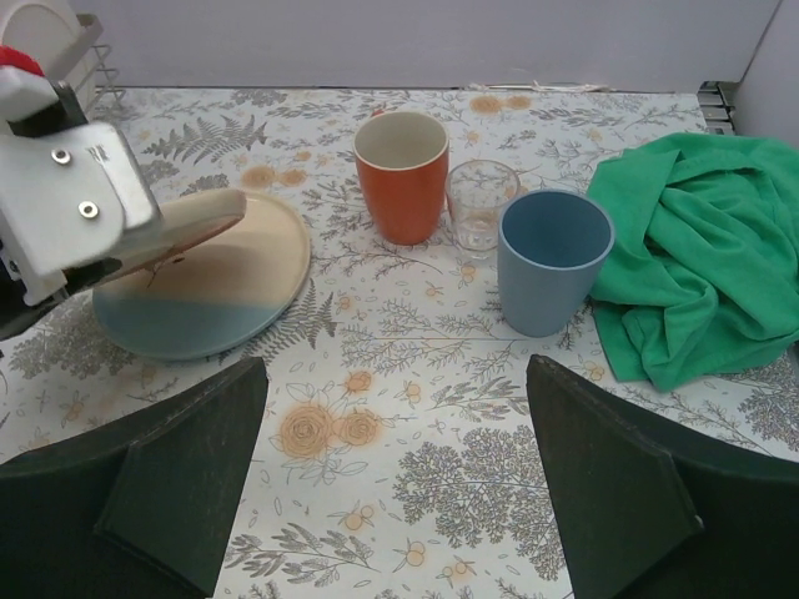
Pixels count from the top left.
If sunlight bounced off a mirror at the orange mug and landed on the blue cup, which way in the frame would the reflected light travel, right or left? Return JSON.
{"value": "right"}
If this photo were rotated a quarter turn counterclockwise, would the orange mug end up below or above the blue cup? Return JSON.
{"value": "below"}
